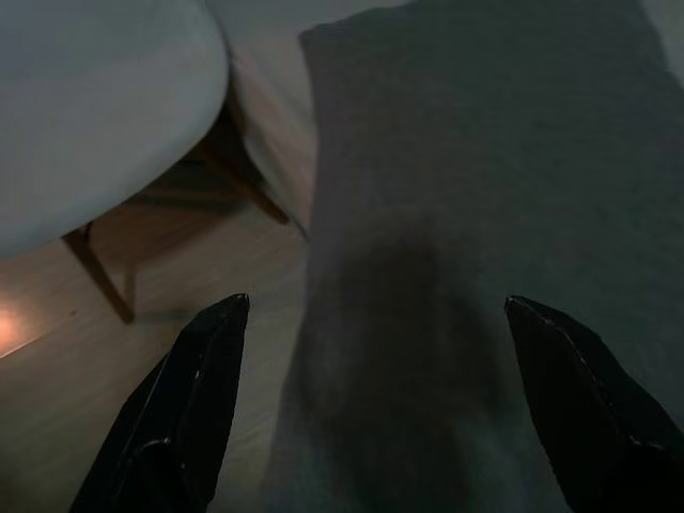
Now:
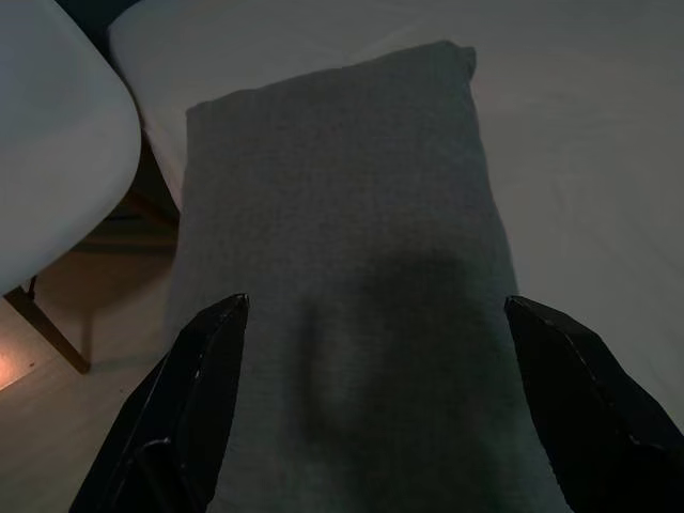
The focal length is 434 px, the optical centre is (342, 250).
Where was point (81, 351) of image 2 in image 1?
[126, 300]
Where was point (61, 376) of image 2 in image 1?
[103, 325]
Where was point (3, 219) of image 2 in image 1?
[76, 147]
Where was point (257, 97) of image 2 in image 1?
[393, 16]
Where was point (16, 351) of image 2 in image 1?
[59, 295]
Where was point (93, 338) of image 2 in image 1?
[137, 289]
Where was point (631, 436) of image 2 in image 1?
on the gripper
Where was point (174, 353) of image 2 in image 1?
on the gripper
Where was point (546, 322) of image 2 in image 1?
on the gripper
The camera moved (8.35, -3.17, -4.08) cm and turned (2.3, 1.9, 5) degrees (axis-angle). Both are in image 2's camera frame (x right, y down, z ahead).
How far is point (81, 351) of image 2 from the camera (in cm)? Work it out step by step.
In image 1: (126, 300)
Lens distortion: small
Without the rotation = (126, 300) rotated by (-2.3, -1.9, -5) degrees = (112, 339)
Parallax in x = 112 − 81 = 31 px
Pixels from centre = 112 − 342 = -230 px
Depth = (focal length × move right − pixels from centre × move ahead) / parallax = (434 × 8.35 − (-230) × (-4.08)) / 31 = (3623.9 − 938.4) / 31 = 2685.5 / 31 = 86.6 cm
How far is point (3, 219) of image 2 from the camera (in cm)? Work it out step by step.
In image 1: (76, 147)
Lens distortion: small
Without the rotation = (76, 147) rotated by (-2.3, -1.9, -5) degrees = (51, 188)
Parallax in x = 51 − 3 = 48 px
Pixels from centre = 51 − 342 = -291 px
Depth = (focal length × move right − pixels from centre × move ahead) / parallax = (434 × 8.35 − (-291) × (-4.08)) / 48 = (3623.9 − 1187.28) / 48 = 2436.62 / 48 = 50.8 cm
